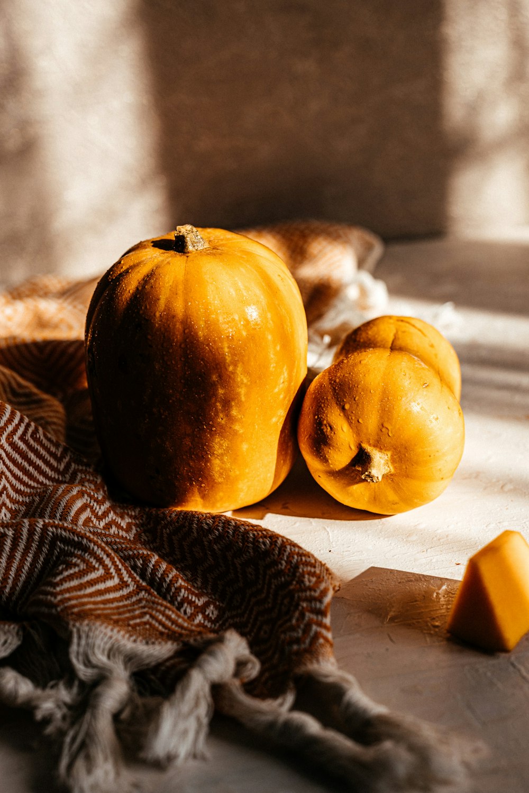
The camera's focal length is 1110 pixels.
**What's the small orange pumpkin near (198, 369)'s width? Give it in mm. Format: JSON**
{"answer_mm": 150}

